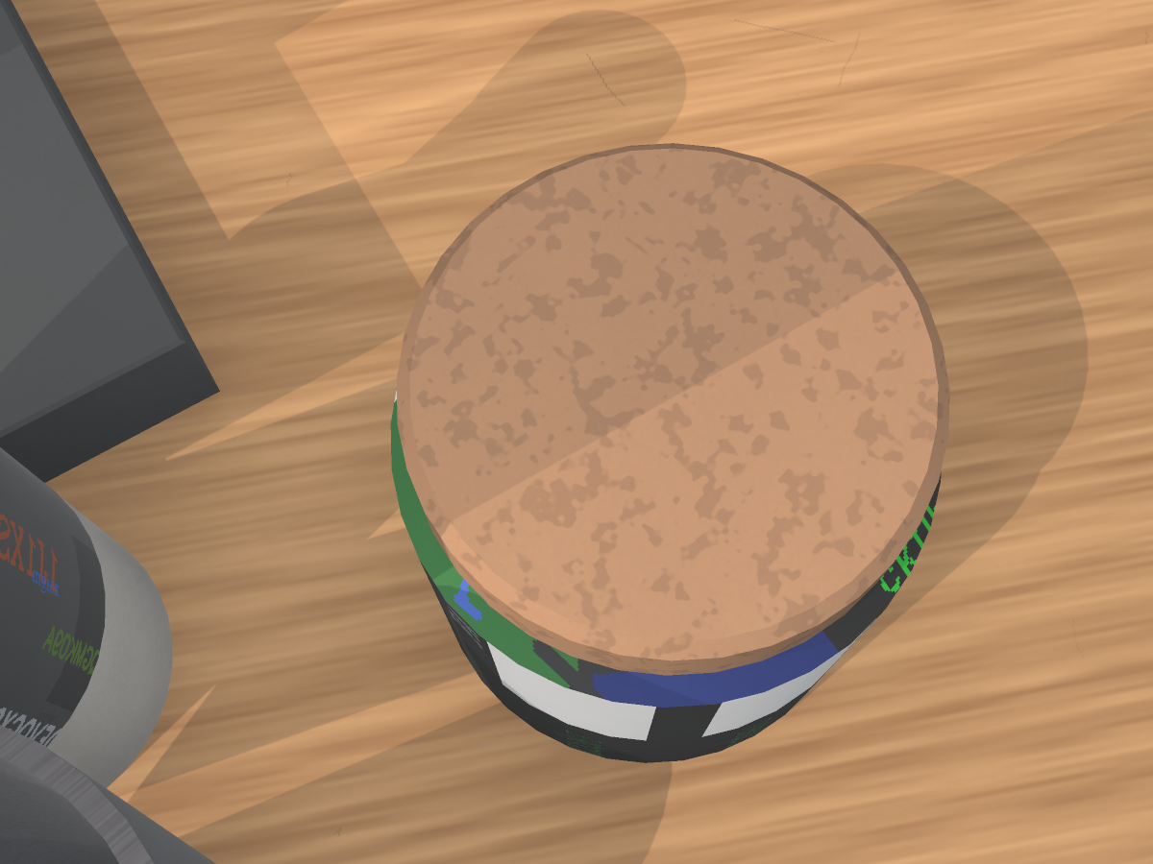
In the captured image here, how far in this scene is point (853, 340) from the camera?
7.37 inches

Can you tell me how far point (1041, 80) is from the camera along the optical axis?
31.1 centimetres

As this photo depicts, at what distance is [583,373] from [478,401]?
1.4 centimetres

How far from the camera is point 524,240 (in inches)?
7.58

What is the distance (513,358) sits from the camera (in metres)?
0.187

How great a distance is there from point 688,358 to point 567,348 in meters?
0.016

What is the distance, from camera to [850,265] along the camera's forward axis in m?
0.191

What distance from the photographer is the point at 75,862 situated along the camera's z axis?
0.774 feet

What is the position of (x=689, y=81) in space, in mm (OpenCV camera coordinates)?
(25, -78, 312)

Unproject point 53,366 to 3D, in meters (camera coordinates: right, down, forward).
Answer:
(-0.097, -0.012, 0.261)

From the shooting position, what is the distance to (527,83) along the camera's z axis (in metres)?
0.312

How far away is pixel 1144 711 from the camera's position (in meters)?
0.266

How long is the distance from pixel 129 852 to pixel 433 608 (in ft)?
0.408

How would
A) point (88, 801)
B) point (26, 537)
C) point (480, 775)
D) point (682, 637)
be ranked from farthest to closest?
point (480, 775) > point (26, 537) > point (682, 637) > point (88, 801)

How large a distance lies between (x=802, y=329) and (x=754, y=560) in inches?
1.28

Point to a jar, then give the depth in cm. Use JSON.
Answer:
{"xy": [666, 444], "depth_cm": 18.3}

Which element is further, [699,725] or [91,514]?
[91,514]

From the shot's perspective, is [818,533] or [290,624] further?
[290,624]
